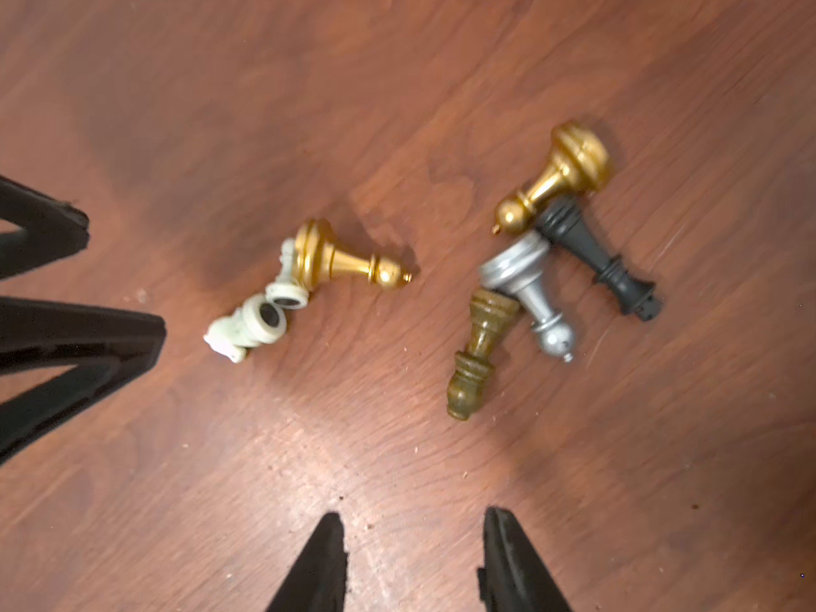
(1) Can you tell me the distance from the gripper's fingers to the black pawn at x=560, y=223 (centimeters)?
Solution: approximately 9.8 cm
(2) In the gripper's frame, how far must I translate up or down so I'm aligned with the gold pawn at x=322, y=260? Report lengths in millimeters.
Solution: up: 29 mm
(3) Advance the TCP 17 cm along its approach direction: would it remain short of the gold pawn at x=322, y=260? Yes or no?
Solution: no
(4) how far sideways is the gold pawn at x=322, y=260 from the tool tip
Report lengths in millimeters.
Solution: left: 37 mm
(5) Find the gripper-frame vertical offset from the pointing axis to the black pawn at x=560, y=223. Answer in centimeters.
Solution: up: 4.3 cm
